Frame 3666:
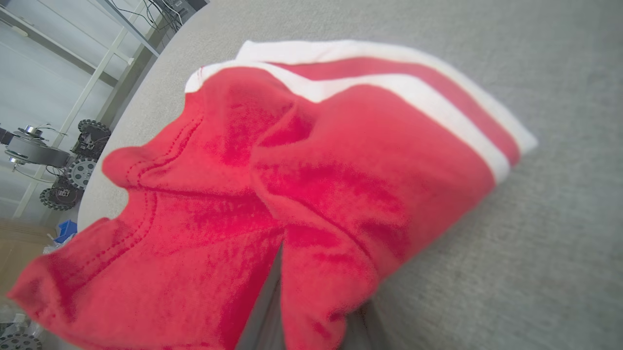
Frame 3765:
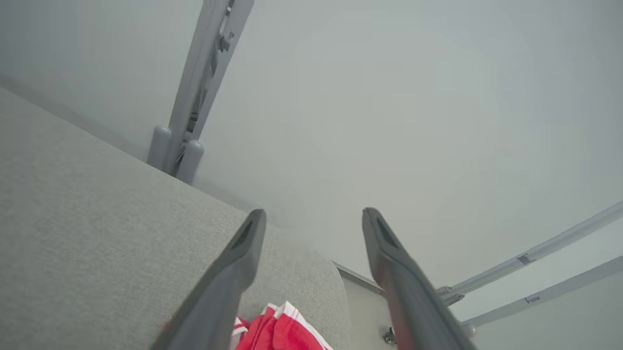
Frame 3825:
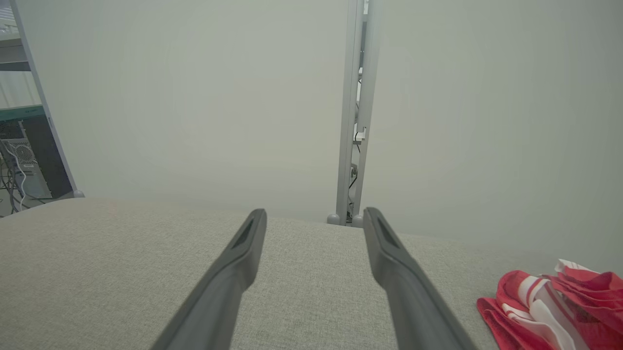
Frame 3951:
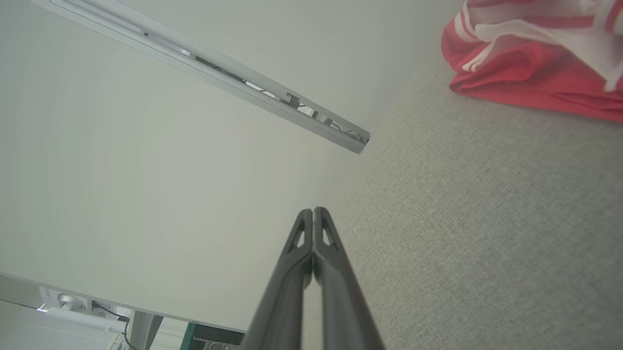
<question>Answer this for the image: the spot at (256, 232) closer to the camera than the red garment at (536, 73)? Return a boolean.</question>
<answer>False</answer>
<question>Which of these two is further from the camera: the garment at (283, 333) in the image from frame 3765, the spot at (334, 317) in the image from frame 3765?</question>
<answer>The spot at (334, 317) in the image from frame 3765.</answer>
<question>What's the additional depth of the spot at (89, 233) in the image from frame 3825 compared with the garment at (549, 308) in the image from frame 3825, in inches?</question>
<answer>6.1 in.</answer>
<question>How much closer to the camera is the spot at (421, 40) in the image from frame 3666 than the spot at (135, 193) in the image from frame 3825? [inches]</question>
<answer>28.1 in.</answer>
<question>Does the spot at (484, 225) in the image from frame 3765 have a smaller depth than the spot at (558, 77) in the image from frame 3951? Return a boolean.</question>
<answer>False</answer>
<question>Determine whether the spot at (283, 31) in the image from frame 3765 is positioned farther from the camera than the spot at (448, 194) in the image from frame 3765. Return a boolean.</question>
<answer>False</answer>
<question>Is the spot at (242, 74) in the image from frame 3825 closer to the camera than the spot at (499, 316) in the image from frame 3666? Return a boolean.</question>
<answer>False</answer>
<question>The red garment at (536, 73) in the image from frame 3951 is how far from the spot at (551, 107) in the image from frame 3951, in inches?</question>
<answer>1.0 in.</answer>
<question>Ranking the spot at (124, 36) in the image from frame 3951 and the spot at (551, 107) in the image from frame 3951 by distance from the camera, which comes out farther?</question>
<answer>The spot at (124, 36) in the image from frame 3951.</answer>
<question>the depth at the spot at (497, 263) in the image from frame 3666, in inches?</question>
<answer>2.6 in.</answer>
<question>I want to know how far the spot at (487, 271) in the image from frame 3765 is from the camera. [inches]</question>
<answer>29.7 in.</answer>
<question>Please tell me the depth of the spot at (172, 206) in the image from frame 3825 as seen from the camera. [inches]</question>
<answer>19.7 in.</answer>
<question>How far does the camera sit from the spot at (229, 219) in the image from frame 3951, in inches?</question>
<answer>30.9 in.</answer>
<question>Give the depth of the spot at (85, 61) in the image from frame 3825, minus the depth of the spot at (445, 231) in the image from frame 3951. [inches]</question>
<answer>19.6 in.</answer>
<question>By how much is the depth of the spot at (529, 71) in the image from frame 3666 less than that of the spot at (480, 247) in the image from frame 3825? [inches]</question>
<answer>12.1 in.</answer>
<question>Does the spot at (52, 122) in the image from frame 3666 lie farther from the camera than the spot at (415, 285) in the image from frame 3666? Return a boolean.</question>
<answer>True</answer>
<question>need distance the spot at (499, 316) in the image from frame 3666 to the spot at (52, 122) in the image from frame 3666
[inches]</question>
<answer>90.8 in.</answer>
